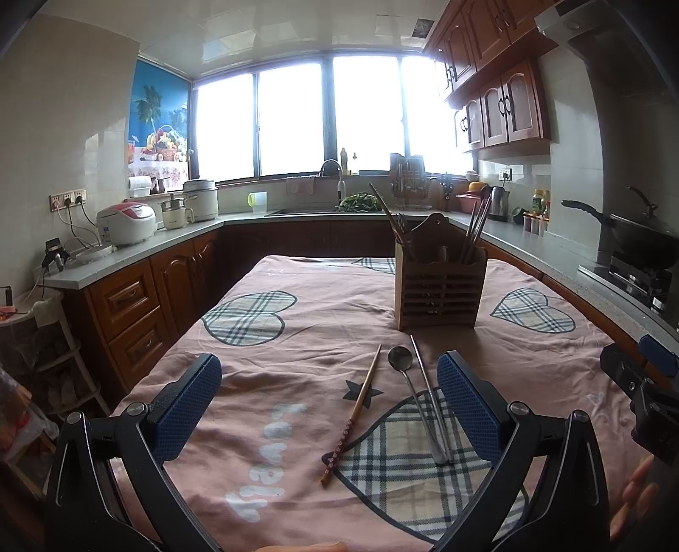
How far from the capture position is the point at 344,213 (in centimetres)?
152.7

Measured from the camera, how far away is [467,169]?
1.918 meters

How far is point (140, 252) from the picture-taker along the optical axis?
880 mm

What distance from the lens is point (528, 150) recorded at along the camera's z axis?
3.306ft

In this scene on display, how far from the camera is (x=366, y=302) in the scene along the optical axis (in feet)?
1.649

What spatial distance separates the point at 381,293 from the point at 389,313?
0.284 feet

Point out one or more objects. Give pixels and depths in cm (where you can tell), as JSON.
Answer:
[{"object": "metal spoon", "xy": [400, 359], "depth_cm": 32.4}, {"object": "brown slatted utensil holder", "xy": [439, 292], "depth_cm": 38.3}, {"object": "sink", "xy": [305, 210]}, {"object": "metal chopstick", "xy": [435, 402], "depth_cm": 25.1}, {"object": "wooden chopstick", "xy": [354, 412], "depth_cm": 25.0}]

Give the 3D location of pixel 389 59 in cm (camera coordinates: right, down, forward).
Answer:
(56.9, -198.1, 169.8)

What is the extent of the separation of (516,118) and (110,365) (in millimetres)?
2103

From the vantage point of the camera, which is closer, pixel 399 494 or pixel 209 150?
pixel 399 494

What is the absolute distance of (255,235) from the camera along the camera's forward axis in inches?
62.55

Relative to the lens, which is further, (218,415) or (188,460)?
(218,415)

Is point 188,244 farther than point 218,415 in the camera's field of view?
Yes

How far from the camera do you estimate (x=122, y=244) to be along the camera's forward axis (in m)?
0.991

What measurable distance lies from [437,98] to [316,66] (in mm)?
1110

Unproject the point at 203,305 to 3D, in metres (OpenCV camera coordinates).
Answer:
(-0.708, 0.157, 1.386)

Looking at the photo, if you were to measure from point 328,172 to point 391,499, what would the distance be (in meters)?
2.055

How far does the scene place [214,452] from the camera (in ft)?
0.644
